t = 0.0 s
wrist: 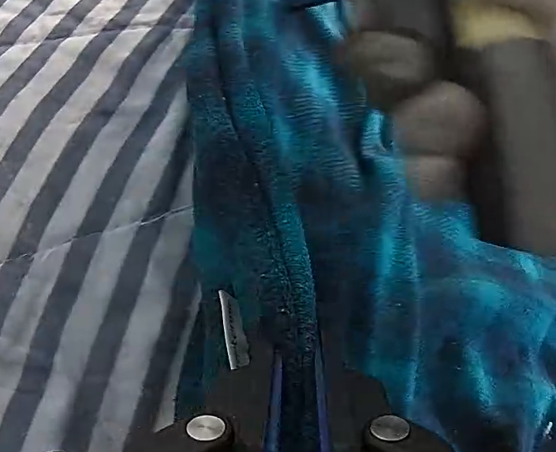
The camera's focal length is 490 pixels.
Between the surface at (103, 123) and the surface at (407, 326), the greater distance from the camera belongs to the surface at (103, 123).
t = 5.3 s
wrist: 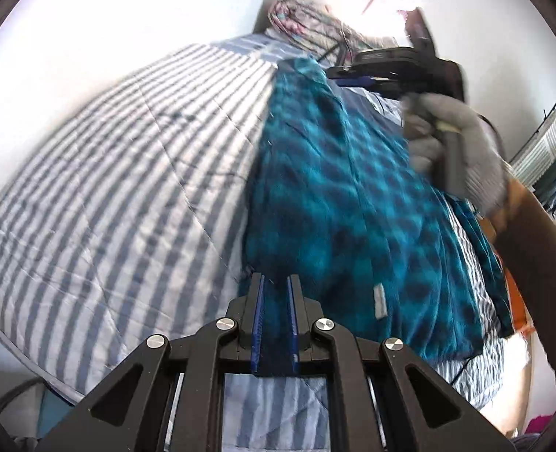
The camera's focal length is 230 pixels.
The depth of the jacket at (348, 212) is 0.231 m.
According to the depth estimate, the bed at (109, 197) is 0.173 m from the camera.
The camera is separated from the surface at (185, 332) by 0.146 m.
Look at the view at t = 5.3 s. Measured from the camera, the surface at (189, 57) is 0.388 m away.
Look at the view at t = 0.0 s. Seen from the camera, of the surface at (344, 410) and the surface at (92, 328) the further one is the surface at (92, 328).
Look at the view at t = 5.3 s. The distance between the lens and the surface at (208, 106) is 0.298 m.
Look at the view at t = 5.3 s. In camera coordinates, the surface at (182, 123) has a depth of 0.258 m.
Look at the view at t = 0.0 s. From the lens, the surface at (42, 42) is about 0.214 m away.
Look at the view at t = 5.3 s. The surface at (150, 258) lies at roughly 0.164 m from the camera.
